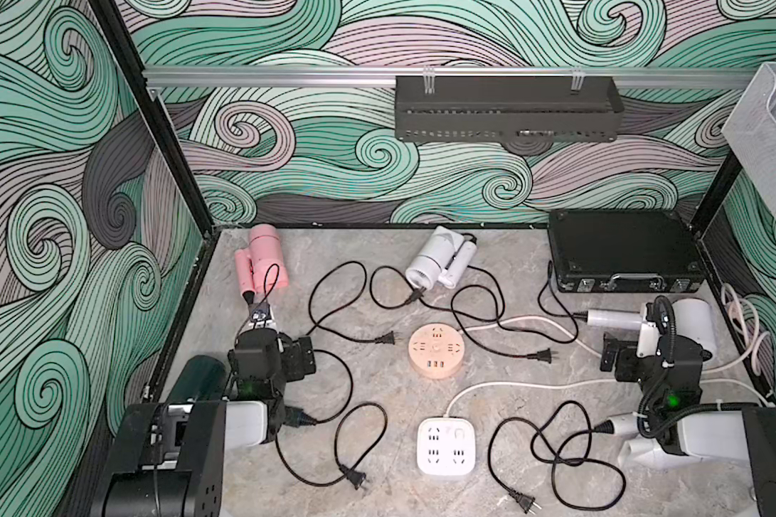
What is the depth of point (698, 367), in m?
0.718
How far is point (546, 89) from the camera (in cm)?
97.0
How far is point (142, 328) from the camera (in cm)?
101.4
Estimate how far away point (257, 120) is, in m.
1.065
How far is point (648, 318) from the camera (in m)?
0.841
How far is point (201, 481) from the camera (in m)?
0.461
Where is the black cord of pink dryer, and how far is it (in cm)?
(260, 290), 109.5 cm
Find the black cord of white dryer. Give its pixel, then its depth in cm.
(538, 355), 99.2 cm
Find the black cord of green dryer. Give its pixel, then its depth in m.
(354, 477), 0.846 m
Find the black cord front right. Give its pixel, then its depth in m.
(607, 428), 0.887 m
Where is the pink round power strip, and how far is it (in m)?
(436, 350), 0.986 m
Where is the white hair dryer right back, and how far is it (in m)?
(694, 318), 0.996 m
